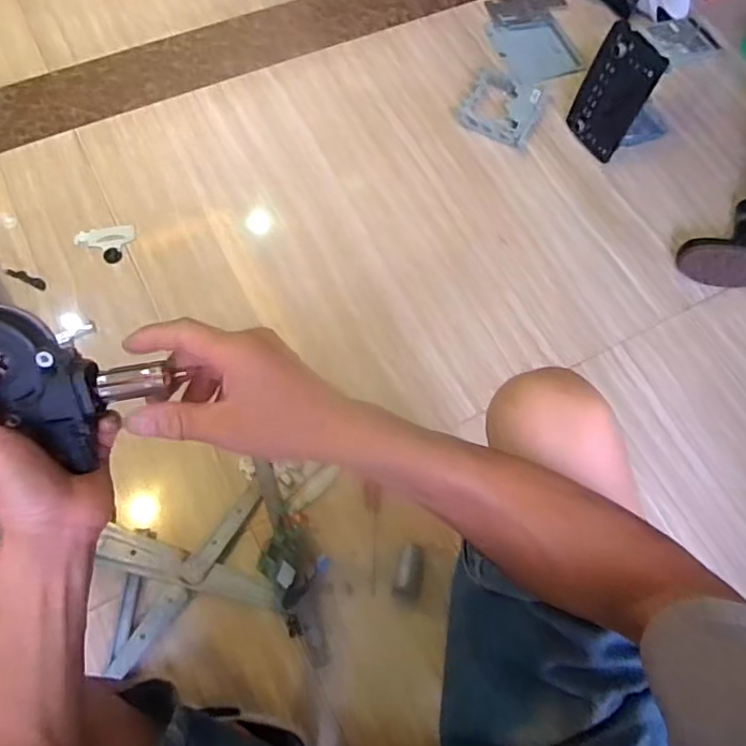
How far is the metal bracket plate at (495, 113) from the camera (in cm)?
114.9
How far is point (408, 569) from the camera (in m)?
0.822
